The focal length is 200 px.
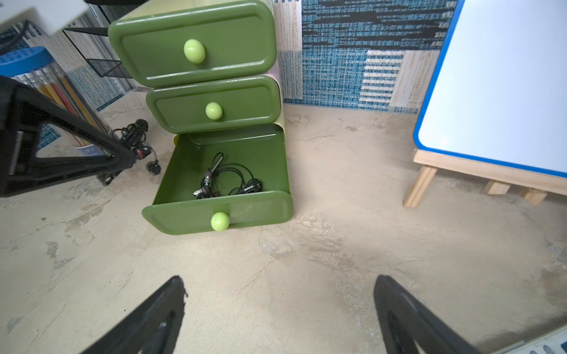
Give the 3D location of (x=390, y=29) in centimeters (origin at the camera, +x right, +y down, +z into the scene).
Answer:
(21.5, -26.4, 38.7)

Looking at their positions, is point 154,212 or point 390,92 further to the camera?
point 390,92

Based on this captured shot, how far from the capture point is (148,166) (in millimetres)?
389

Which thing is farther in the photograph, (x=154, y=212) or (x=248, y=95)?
(x=248, y=95)

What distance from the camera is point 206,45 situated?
24.7 cm

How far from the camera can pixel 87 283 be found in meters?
0.28

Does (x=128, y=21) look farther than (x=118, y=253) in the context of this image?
No

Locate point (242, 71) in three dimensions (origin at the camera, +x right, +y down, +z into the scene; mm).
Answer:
(-51, -131, 270)

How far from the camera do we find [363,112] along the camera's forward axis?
45.3 centimetres

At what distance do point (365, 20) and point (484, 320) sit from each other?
0.46 meters

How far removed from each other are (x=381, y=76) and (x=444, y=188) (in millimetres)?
264

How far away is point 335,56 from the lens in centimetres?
44.9

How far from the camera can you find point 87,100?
35.7 centimetres

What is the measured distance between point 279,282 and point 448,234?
0.23m

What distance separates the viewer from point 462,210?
282 millimetres

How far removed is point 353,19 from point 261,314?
499 millimetres

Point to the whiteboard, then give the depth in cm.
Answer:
(506, 76), 19.8 cm

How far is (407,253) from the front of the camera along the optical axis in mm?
254
